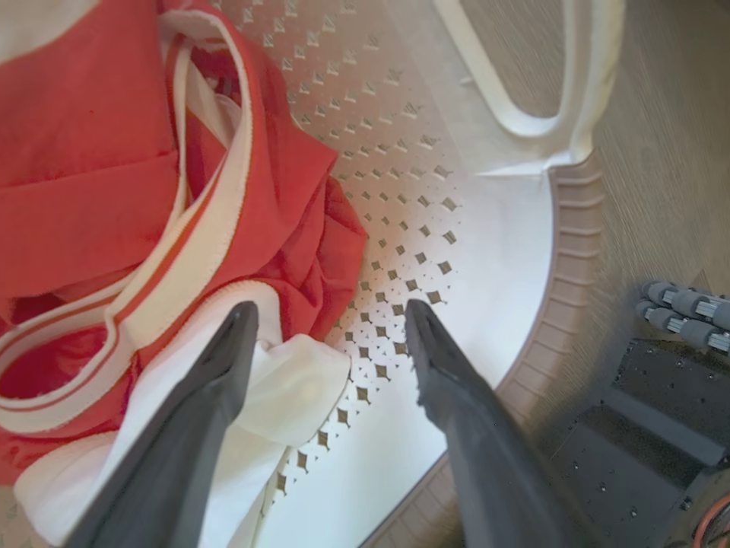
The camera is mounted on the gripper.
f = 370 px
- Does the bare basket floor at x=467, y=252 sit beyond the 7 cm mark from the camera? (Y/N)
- Y
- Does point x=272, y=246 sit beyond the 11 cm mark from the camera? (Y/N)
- Y
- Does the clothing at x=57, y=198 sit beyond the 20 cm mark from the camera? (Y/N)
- N
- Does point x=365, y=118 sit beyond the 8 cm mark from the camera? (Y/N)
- Y
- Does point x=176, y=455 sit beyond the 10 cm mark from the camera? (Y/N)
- N
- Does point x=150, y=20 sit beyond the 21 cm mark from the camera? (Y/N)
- N
